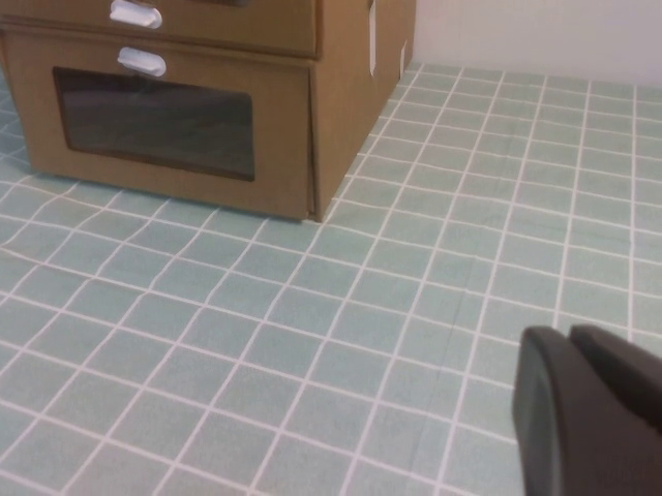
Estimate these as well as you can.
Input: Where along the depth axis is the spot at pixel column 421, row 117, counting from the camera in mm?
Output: Around 673 mm.
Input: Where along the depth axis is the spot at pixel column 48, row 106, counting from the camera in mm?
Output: Around 540 mm.
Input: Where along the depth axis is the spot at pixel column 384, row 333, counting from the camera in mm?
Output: Around 433 mm.
